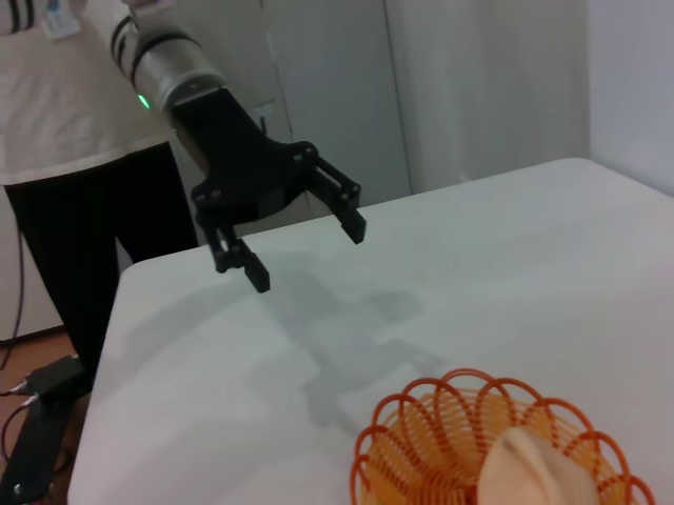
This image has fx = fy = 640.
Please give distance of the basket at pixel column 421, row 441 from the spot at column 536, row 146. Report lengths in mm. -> roughly 722mm
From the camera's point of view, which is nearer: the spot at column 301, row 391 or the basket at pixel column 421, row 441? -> Pretty sure it's the basket at pixel column 421, row 441.
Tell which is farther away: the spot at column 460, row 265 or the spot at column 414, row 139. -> That would be the spot at column 414, row 139.
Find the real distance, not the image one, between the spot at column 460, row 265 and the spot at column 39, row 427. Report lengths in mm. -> Close to 1257mm.
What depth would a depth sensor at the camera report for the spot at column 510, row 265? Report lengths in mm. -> Somewhere near 612mm.
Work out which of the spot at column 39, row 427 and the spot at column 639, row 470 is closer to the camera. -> the spot at column 639, row 470
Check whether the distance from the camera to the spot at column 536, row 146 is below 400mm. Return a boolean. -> false
